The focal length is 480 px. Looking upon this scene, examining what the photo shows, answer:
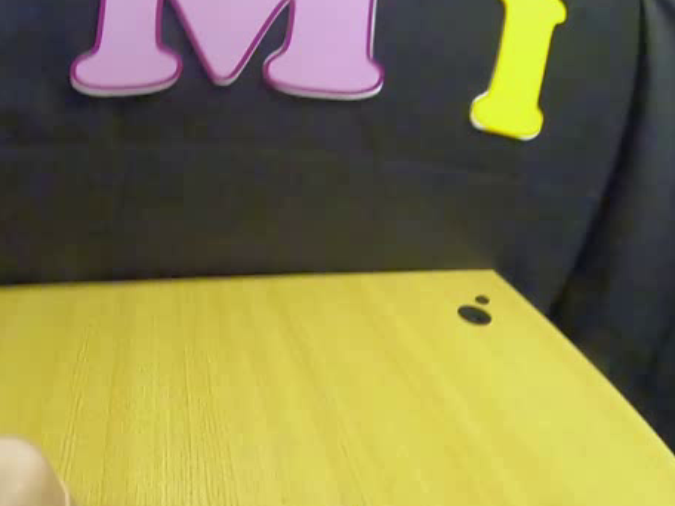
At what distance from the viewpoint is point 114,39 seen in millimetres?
434

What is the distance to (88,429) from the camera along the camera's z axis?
386mm

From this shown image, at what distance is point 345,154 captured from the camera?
2.106 ft

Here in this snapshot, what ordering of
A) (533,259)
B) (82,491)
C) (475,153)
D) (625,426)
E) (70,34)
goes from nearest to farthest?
(82,491) < (70,34) < (625,426) < (475,153) < (533,259)

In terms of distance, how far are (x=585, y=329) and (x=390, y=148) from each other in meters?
0.626

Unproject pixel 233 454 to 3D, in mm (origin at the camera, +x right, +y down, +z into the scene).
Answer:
(-92, 213, 402)

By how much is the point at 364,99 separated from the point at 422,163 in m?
0.144

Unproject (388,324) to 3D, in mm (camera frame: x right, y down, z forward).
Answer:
(73, 112, 664)

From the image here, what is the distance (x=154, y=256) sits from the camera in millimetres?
618

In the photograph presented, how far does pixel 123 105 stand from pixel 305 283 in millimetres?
392

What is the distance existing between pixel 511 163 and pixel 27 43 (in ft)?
2.338

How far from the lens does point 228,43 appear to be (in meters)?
0.491

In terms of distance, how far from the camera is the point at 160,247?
61.5cm

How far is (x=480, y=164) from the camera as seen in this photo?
2.393ft

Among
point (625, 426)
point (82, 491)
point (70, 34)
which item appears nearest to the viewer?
point (82, 491)

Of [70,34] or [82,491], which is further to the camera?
[70,34]

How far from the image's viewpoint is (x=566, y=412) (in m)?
0.554

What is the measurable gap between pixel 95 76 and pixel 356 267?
1.607ft

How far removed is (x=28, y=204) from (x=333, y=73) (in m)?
0.421

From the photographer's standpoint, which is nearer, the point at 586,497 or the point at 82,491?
the point at 82,491

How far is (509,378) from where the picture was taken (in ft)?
1.977

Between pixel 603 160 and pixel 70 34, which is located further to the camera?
pixel 603 160

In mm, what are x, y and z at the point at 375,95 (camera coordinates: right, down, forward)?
(58, -239, 610)
